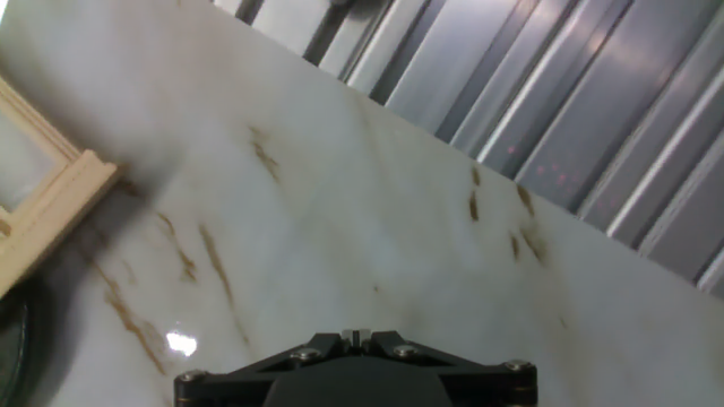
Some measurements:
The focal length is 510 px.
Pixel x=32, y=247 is 24 millimetres above the table.
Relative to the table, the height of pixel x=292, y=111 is 0 millimetres.
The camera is 272 millimetres above the table.
